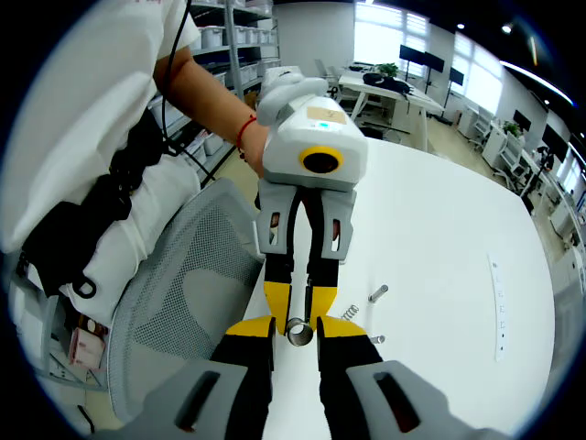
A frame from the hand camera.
* **lens-to-point at <227, 128> distance:** 21.7 centimeters.
* **lens-to-point at <285, 194> distance:** 15.9 centimeters.
* **lens-to-point at <457, 198> distance:** 46.3 centimeters.
* **lens-to-point at <327, 184> distance:** 15.4 centimeters.
* **lens-to-point at <311, 374> distance:** 23.7 centimeters.
